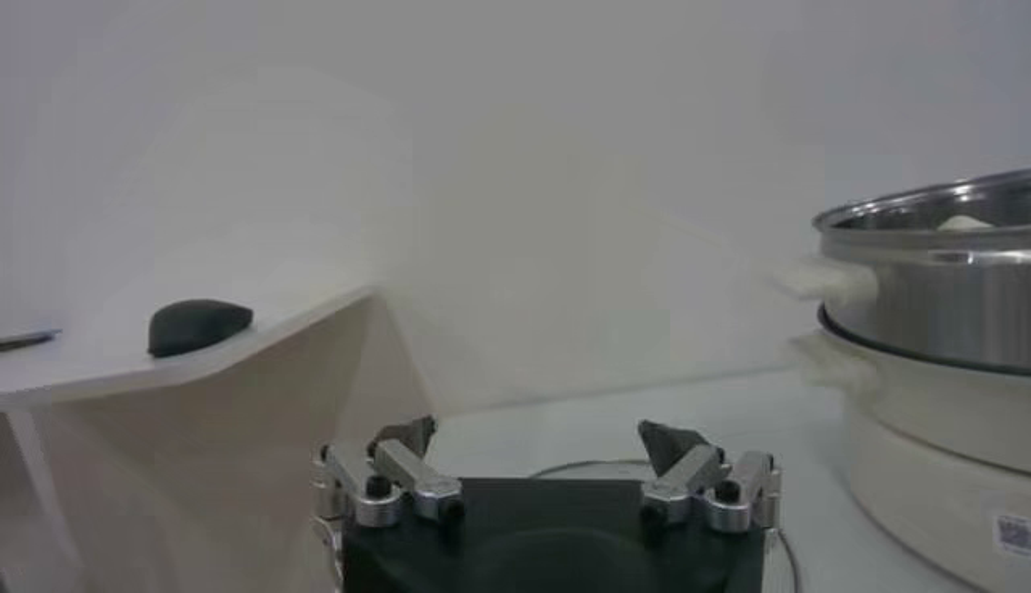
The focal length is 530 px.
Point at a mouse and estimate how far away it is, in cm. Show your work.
Location: (198, 321)
Edges: (148, 334), (252, 311)
Apparent size = sqrt((252 - 148)^2 + (334 - 311)^2) = 107 px
Physical size ≈ 9.7 cm
Depth = focal length * physical size / apparent size = 530 * 9.7 / 107 = 48.0 cm
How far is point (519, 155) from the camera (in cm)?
66.9
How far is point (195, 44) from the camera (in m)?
0.697
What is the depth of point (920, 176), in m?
0.601
